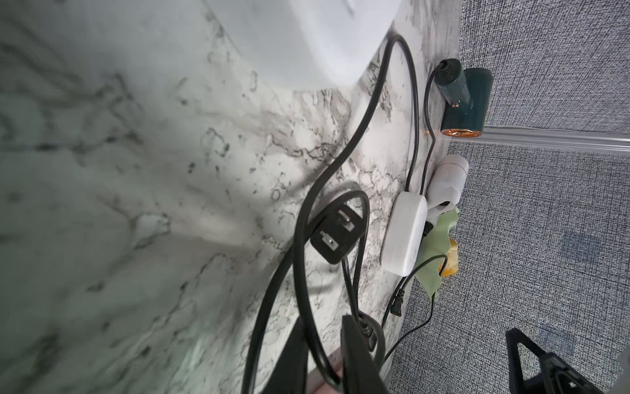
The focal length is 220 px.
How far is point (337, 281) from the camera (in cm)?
17.1
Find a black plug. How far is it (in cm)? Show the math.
Position in the image: (340, 230)
Endpoints: (320, 254), (356, 213)
Span in pixels = √((356 - 320)² + (254 - 213)²) = 55 px
Real span ≈ 2.7 cm
Depth = focal length × real span / span in pixels = 220 × 2.7 / 55 = 10.8 cm
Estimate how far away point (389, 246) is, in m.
0.25
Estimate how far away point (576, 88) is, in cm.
49.2
